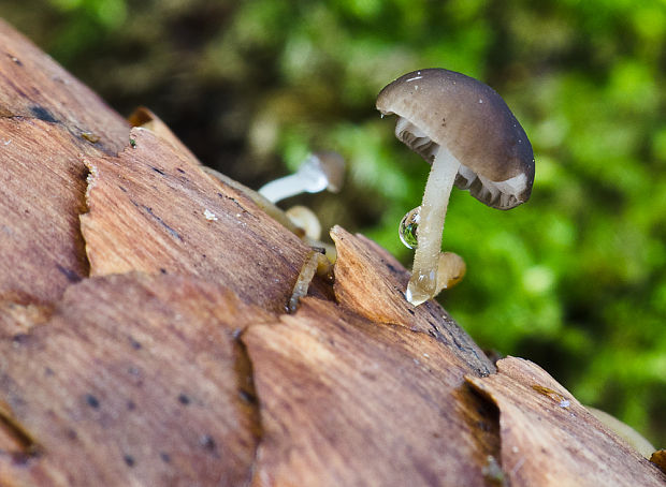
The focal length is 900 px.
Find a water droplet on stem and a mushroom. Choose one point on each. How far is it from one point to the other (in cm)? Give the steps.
Water droplet on stem: at (410, 227), depth ≈ 5.5 cm
Mushroom: at (457, 155), depth ≈ 4.8 cm
Difference in the image plane ≈ 0.4 cm
Depth difference = 5.5 − 4.8 = 0.7 cm
Distance = √(difference in the image plane² + depth difference²) = √(0.4² + 0.7²) = 0.8 cm
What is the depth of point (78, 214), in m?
0.044
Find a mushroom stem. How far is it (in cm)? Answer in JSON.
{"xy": [432, 227], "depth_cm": 5.2}
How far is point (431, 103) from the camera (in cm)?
4.8
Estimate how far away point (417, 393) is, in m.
0.042
